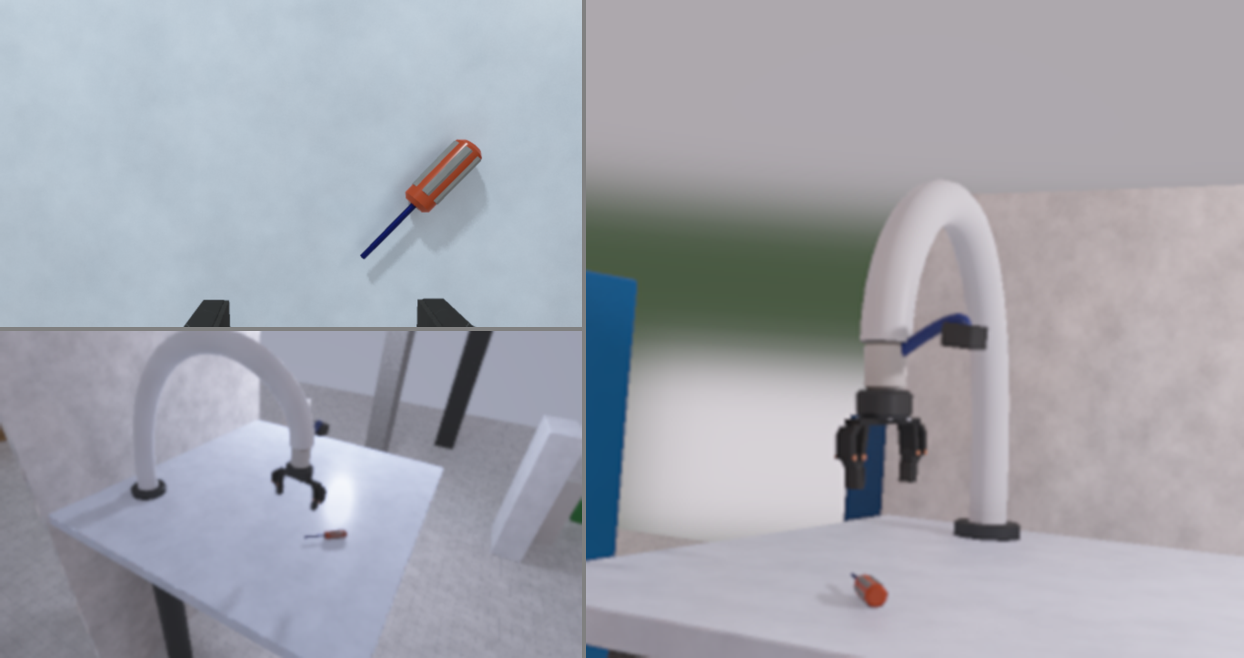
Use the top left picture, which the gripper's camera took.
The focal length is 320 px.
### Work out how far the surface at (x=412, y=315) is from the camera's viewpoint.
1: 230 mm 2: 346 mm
1: 230 mm

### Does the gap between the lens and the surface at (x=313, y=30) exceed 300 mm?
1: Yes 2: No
2: No

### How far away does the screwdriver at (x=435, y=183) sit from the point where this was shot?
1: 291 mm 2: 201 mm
2: 201 mm

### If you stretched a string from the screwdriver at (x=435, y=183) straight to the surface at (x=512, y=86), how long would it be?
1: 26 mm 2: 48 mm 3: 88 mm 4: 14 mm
3: 88 mm

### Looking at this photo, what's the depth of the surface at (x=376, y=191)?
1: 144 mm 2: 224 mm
2: 224 mm

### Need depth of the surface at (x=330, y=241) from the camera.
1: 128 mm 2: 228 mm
2: 228 mm

